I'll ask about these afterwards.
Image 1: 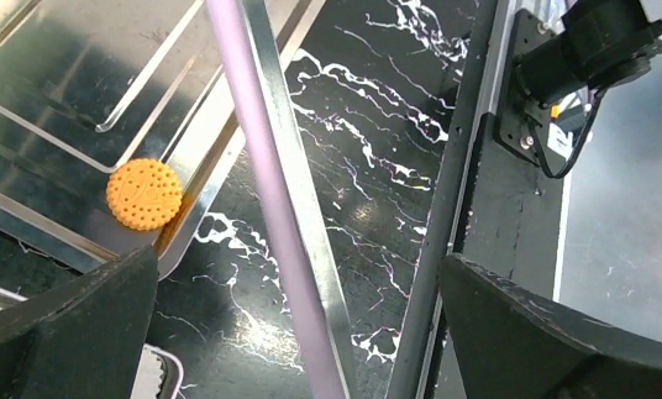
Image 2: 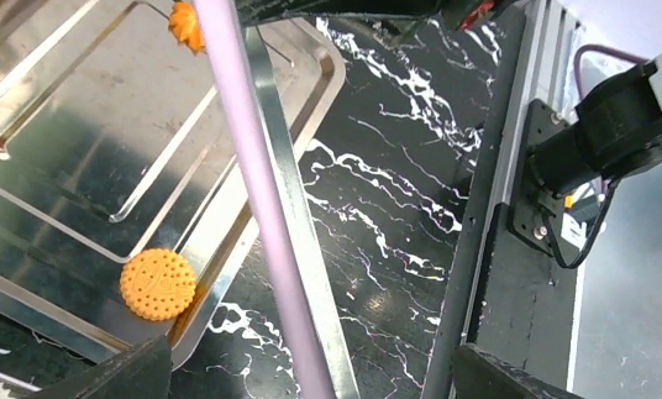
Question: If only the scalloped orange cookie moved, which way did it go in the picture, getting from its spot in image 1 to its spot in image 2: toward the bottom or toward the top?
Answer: Toward the bottom.

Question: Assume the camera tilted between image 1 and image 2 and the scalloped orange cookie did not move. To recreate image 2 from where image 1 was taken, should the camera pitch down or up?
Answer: Up.

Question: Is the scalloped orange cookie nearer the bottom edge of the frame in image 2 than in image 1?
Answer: Yes.

